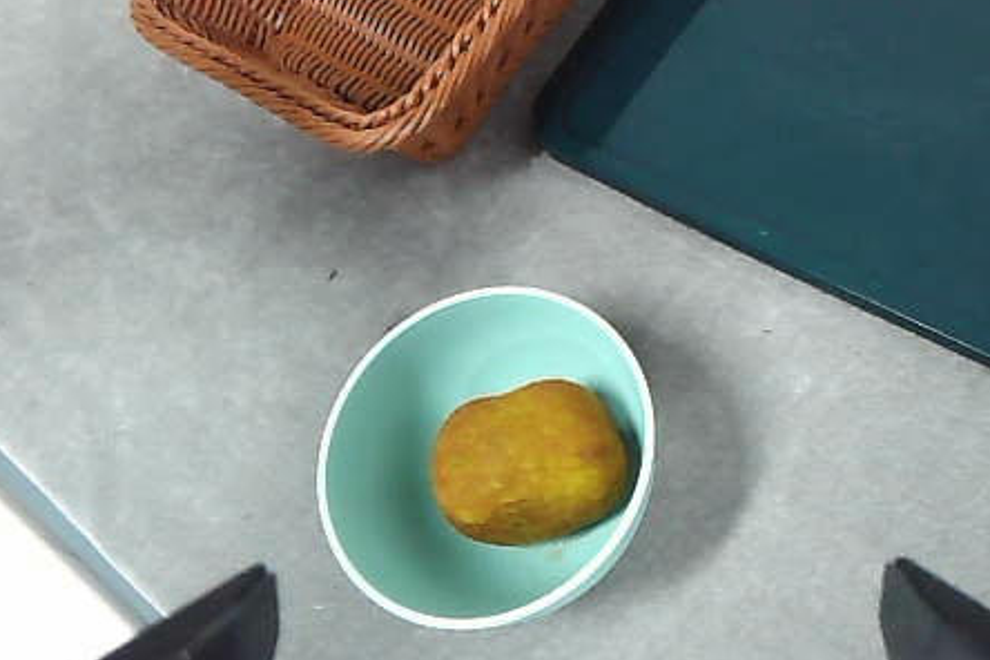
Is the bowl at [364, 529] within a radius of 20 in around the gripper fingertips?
yes
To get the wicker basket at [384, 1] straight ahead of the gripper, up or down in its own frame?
up
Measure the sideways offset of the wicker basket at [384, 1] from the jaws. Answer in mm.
left by 96 mm
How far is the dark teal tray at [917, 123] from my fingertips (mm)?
327 mm
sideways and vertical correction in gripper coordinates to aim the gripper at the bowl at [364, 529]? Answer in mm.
left by 79 mm, then down by 121 mm
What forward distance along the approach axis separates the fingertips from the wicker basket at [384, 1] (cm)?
42.4 cm
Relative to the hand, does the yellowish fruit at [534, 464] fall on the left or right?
left
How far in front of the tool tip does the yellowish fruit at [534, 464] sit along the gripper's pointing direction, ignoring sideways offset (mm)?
200 mm
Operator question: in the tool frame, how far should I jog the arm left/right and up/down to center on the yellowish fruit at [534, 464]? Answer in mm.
left by 16 mm, then down by 86 mm
